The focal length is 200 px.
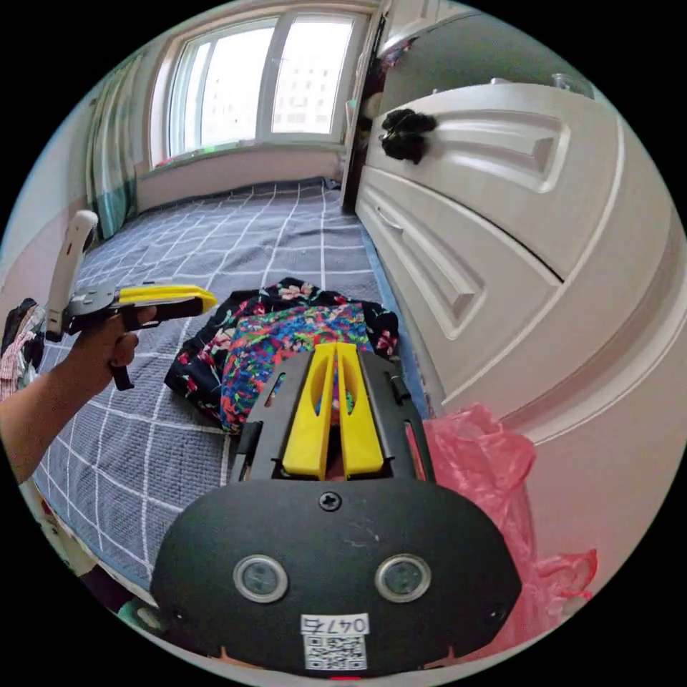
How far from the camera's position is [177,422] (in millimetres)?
264

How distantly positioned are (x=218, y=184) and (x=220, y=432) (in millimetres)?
1675

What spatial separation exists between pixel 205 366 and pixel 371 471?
30.8 centimetres

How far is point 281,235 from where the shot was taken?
0.701 metres

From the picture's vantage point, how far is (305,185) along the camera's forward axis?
118.0 centimetres

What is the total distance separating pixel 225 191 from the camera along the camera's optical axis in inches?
40.79

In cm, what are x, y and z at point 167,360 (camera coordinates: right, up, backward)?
(-38.1, -2.9, -32.7)

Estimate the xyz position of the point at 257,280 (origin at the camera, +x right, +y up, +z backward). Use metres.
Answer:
(-0.251, 0.186, -0.517)

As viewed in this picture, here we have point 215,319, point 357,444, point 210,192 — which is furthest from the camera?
point 210,192

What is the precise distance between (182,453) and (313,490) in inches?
14.02

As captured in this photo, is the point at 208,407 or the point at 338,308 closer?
the point at 208,407

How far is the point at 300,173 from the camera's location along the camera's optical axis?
44.24 inches

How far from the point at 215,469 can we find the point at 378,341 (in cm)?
34.9

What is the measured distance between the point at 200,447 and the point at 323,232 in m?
0.818

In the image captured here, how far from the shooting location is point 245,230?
2.342 feet

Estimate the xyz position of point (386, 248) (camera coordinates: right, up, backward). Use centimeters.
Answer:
(11.5, 27.6, -51.8)

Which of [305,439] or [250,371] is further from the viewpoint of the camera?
[250,371]

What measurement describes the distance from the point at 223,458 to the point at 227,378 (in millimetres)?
138

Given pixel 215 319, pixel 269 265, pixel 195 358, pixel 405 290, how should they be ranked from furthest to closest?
pixel 269 265 > pixel 405 290 > pixel 215 319 > pixel 195 358

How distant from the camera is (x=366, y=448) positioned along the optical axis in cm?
6.4

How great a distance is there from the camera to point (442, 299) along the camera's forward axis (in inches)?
11.98

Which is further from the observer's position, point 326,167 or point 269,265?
point 326,167

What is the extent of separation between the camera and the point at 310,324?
317 mm
